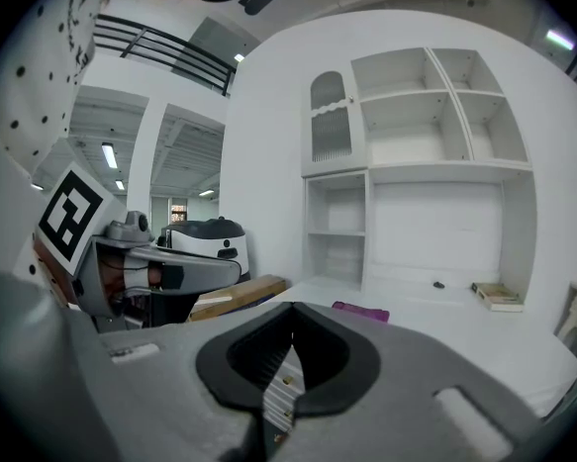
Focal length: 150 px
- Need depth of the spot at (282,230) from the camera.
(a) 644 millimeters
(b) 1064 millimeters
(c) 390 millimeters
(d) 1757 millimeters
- b
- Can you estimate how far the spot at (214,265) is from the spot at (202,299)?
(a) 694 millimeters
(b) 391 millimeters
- a
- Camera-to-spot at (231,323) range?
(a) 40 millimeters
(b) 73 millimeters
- b
